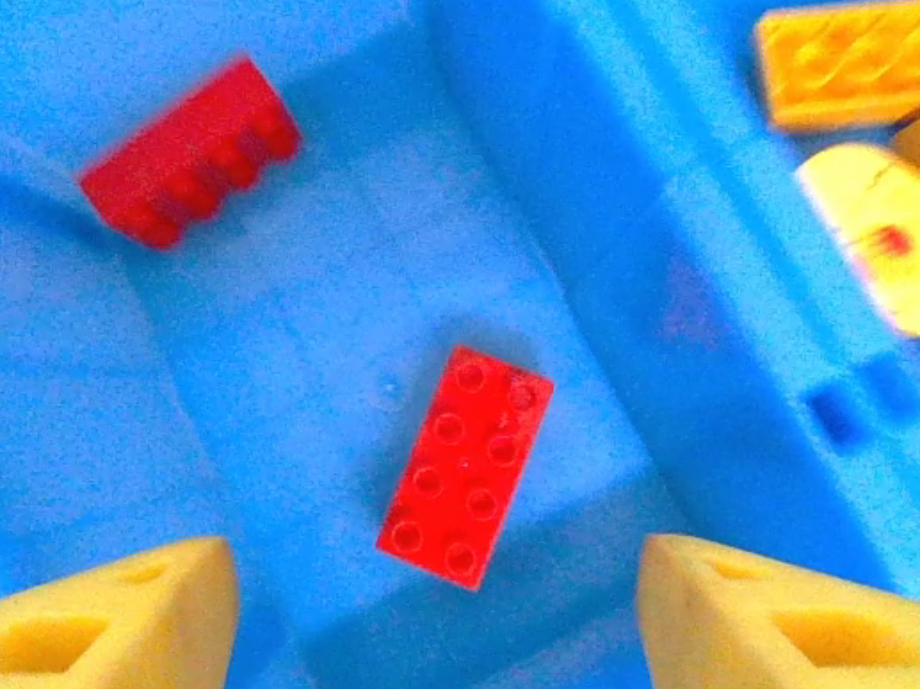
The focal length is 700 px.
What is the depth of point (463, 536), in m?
0.197
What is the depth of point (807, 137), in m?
0.225
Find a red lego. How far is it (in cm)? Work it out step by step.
Location: (445, 517)
Edge pixels: (426, 568), (506, 364)
Size in the image = √((506 − 426)² + (568 − 364)²) = 219 px
Physical size ≈ 6.2 cm
Depth = focal length × physical size ÷ size in the image = 700 × 6.2 ÷ 219 = 19.8 cm
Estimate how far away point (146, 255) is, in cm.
23.3
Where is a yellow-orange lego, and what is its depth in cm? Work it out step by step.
Location: (879, 59)
Edge pixels: (871, 1), (885, 122)
Size in the image = √((885 − 871)² + (122 − 1)²) = 122 px
Physical size ≈ 3.7 cm
Depth = focal length × physical size ÷ size in the image = 700 × 3.7 ÷ 122 = 21.2 cm
